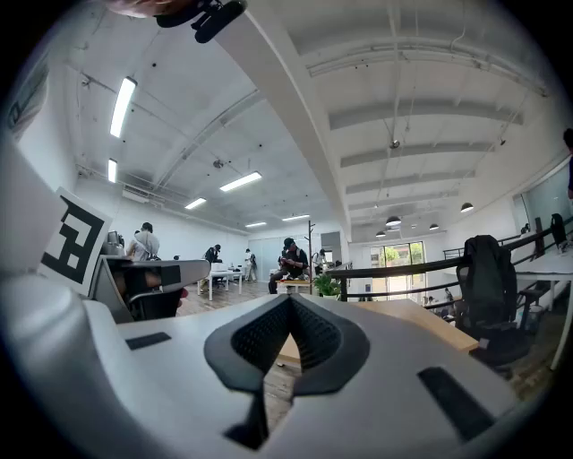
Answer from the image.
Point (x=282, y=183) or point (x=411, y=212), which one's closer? point (x=282, y=183)
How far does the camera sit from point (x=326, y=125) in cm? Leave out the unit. 221
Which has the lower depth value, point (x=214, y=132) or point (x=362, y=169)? point (x=214, y=132)
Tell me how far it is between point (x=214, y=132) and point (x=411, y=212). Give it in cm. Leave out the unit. 825
